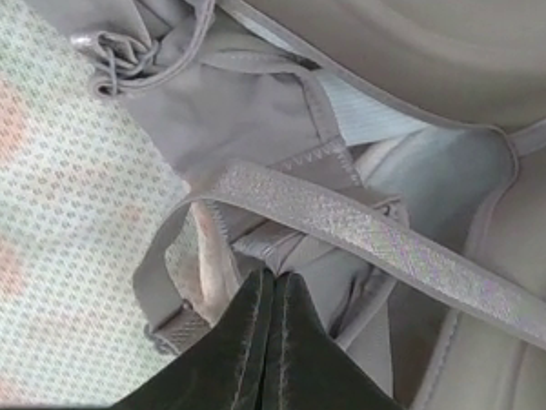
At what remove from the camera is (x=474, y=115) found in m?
0.178

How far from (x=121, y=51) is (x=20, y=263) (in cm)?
8.0

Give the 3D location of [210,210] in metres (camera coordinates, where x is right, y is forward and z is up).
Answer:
(-0.013, 0.155, -0.001)

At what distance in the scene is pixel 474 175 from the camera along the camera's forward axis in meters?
0.192

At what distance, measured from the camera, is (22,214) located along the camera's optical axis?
20.2 centimetres

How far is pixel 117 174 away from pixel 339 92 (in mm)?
67

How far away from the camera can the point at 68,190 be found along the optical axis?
0.658 feet

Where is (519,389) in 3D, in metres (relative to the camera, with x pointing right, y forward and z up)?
(0.063, 0.178, -0.047)

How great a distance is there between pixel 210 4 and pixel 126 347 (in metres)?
0.117

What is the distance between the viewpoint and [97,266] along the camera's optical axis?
0.695ft

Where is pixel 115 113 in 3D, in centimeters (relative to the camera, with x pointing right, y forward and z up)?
(-4.2, 19.4, 2.4)

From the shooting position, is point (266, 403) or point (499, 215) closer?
point (266, 403)

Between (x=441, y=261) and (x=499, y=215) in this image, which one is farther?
(x=499, y=215)

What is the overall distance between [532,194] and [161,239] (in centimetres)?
9.9

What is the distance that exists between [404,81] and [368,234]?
4.3 cm

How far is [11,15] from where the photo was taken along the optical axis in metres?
0.180

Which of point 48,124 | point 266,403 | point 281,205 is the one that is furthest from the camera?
point 48,124

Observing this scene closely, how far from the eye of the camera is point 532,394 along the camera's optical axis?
0.588 feet

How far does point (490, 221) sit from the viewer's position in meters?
0.181

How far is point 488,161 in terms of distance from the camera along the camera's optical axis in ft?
0.629

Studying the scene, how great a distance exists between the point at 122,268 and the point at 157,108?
63 millimetres

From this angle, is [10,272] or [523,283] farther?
[10,272]

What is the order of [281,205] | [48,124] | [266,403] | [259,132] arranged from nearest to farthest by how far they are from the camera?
[266,403] < [281,205] < [259,132] < [48,124]
